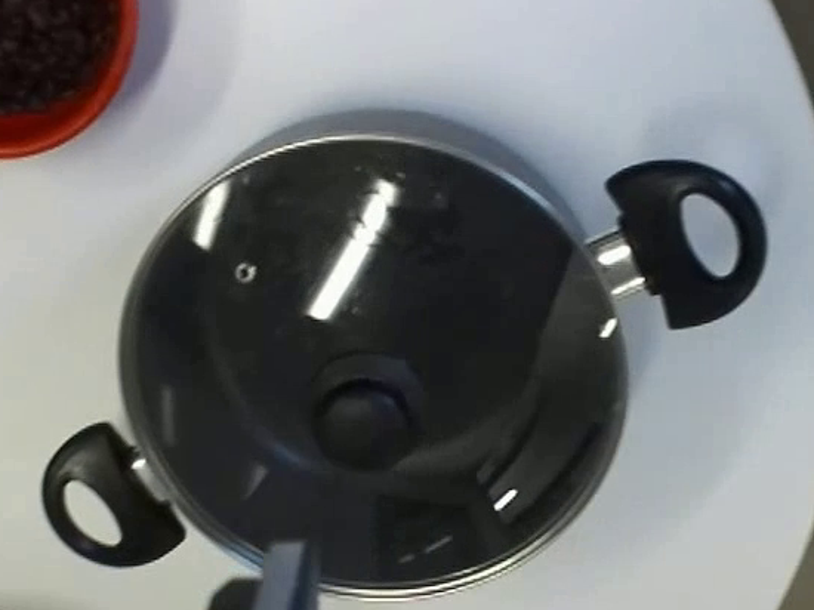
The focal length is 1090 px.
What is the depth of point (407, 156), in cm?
47.7
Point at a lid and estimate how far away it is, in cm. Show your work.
Pixel: (376, 353)
Opposite edges: (138, 279), (612, 448)
Size in pixels = sqrt((612 - 138)^2 + (448 - 279)^2) = 503 px
Real size: about 24.3 cm
Distance from the camera = focal length * real size / size in pixels = 1090 * 24.3 / 503 = 52.7 cm
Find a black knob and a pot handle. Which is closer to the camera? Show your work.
Black knob: pixel (363, 434), depth: about 49.2 cm
Pot handle: pixel (92, 461), depth: about 57.1 cm
Depths: 49.2 < 57.1
Closer: black knob
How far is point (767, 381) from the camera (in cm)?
62.8
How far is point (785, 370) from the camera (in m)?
0.62
